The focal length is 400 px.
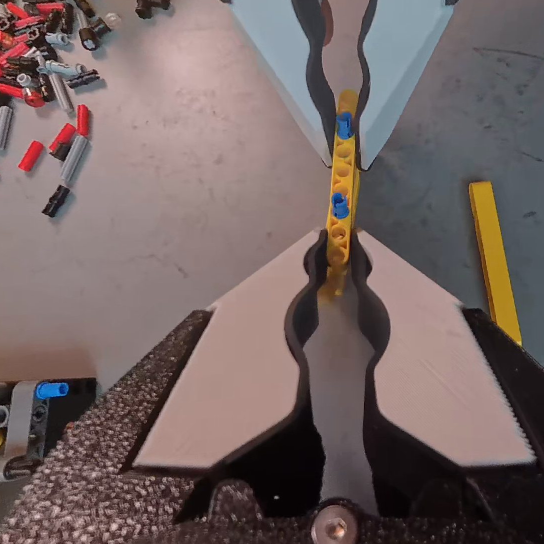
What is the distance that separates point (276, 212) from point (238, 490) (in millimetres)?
140

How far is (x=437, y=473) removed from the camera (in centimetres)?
6.1

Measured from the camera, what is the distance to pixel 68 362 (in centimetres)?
19.7

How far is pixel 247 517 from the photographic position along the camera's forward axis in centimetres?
5.8

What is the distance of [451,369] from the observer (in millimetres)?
75

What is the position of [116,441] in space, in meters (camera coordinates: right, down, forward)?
(-0.024, 0.028, 0.073)

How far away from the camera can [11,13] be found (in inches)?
10.02

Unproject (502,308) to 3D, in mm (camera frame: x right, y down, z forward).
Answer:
(91, 14, 143)

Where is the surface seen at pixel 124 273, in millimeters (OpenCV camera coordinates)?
(-64, 1, 201)

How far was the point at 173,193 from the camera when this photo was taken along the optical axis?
0.204 metres

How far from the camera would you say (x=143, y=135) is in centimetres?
21.7

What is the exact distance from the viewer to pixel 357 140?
5.59 inches

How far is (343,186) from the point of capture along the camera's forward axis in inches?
5.50
